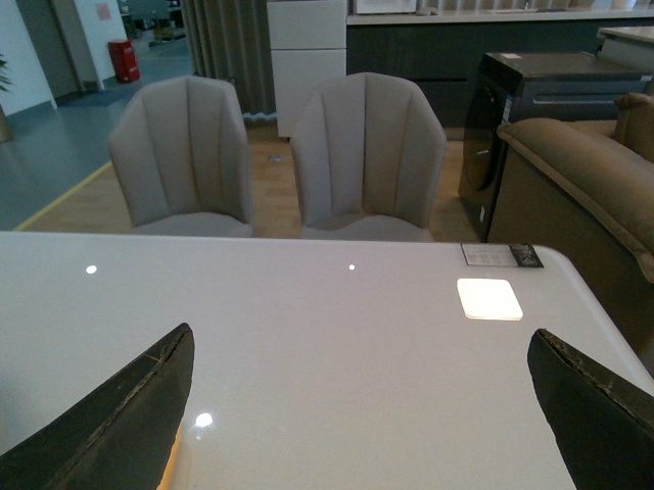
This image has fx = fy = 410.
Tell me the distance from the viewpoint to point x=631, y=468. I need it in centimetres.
7.1 cm

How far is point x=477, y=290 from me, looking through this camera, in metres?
0.695 m

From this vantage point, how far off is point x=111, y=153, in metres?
1.278 m

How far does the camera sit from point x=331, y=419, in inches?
19.0 in

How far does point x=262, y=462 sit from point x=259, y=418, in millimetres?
57 mm

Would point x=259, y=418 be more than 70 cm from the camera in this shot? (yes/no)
No

